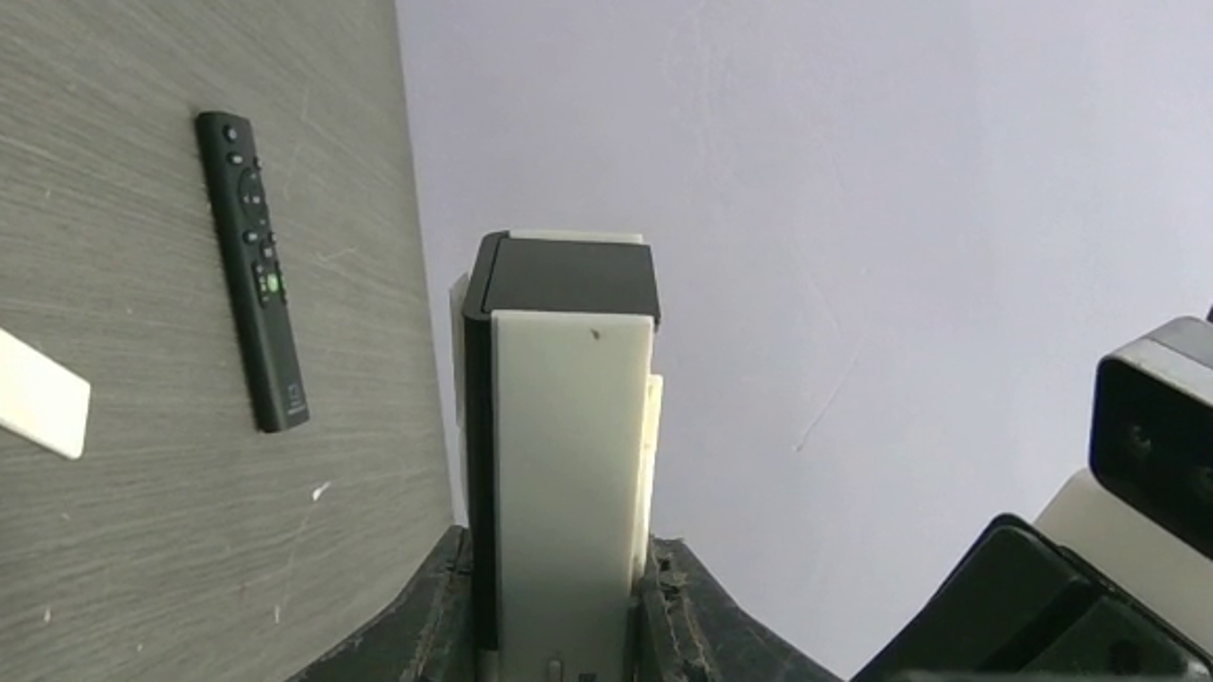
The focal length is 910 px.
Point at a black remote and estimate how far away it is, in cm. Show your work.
Pixel: (226, 139)
Edge pixels: (221, 114), (286, 427)
Size in the image = √((286 - 221)² + (427 - 114)²) = 320 px
Real size ≈ 14.9 cm
Distance = focal length · real size / size in the image = 910 · 14.9 / 320 = 42.4 cm
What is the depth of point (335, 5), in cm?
62.9
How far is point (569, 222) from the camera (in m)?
0.812
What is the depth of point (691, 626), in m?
0.100
